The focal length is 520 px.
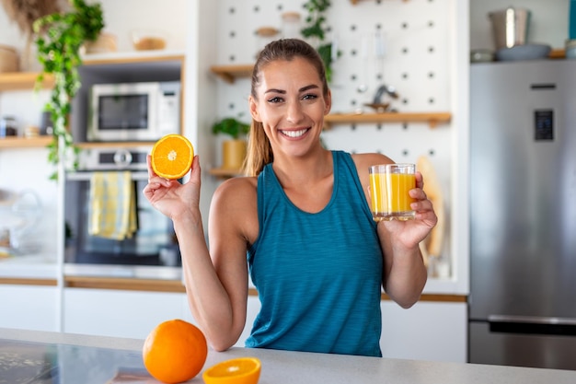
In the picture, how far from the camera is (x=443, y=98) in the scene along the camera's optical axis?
2.98 metres

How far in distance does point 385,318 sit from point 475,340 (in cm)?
44

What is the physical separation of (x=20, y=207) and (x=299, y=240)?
2.80 metres

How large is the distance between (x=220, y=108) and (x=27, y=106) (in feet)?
4.63

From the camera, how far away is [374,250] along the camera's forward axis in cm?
128

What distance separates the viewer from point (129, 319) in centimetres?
278

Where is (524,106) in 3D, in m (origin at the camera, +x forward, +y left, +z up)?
(2.55, -1.17, 0.42)

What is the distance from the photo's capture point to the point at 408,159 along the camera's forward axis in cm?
298

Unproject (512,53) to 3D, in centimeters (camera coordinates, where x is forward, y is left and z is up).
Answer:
(264, -115, 70)

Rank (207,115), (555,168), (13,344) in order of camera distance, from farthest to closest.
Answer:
(207,115) → (555,168) → (13,344)

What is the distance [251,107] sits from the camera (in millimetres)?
1437

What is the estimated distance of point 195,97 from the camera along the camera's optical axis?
2.81 metres

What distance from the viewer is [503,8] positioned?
2998mm

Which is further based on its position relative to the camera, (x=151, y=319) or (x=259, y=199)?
(x=151, y=319)

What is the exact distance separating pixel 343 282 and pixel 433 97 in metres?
2.04

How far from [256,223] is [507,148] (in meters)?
1.75

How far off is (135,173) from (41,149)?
1.06 metres

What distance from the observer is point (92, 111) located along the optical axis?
9.58 ft

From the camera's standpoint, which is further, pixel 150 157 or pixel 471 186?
pixel 471 186

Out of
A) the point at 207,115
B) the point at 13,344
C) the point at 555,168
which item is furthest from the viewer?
the point at 207,115

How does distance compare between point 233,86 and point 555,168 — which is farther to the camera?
point 233,86

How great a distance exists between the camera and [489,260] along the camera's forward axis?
2547 mm

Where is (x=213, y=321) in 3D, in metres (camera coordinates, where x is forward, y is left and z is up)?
(1.17, 0.17, -0.29)
